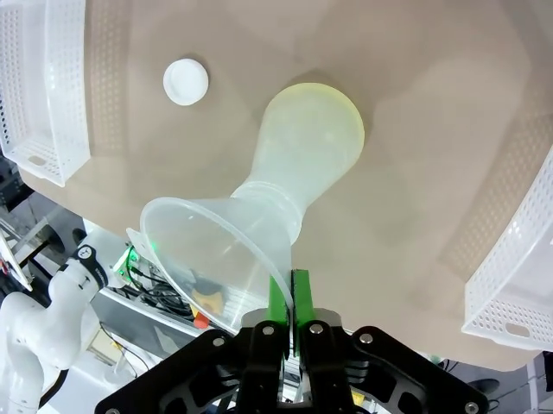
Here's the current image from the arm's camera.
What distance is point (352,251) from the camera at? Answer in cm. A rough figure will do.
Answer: approx. 39 centimetres
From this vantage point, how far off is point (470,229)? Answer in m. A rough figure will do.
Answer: approx. 0.32 metres
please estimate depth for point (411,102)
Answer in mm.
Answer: approx. 271 millimetres
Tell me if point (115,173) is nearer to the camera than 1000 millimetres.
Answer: yes
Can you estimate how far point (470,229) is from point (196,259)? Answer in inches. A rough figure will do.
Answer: approx. 12 inches
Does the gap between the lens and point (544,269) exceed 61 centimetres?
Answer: no
